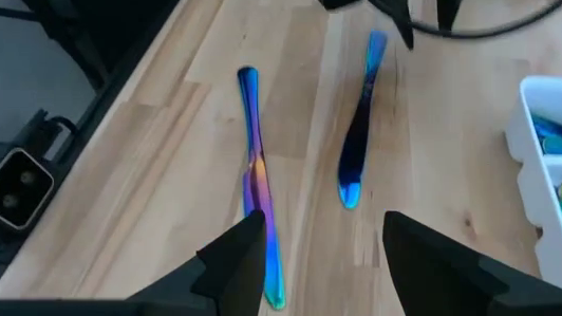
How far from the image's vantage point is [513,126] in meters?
0.28

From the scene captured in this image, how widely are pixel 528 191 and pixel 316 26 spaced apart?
0.893 ft

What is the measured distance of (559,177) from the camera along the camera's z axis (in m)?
0.26

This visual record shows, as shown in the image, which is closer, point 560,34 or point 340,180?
point 340,180

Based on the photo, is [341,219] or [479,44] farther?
[479,44]

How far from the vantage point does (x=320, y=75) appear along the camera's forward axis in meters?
0.35

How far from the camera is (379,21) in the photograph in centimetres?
40.5

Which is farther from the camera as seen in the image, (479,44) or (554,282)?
(479,44)

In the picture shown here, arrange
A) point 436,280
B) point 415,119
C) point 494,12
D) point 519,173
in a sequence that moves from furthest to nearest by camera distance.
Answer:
point 494,12
point 415,119
point 519,173
point 436,280

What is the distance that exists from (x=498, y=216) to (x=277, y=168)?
173 millimetres

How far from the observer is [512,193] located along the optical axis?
0.867 feet

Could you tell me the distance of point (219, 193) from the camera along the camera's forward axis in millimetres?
265

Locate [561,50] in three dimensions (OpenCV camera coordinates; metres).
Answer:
(0.316, -0.121, 0.375)

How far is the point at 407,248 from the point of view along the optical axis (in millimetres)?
87

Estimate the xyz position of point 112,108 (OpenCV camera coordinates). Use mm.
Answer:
(-154, -45, 319)

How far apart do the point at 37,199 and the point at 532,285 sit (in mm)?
285

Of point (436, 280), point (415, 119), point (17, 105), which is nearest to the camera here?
point (436, 280)

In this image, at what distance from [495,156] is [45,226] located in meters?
0.36

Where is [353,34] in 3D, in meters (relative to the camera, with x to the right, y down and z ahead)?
(0.082, -0.140, 0.389)

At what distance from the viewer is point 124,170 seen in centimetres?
27.8

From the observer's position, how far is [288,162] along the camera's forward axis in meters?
0.28

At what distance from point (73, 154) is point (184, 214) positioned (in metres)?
0.11

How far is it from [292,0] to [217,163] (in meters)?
0.26
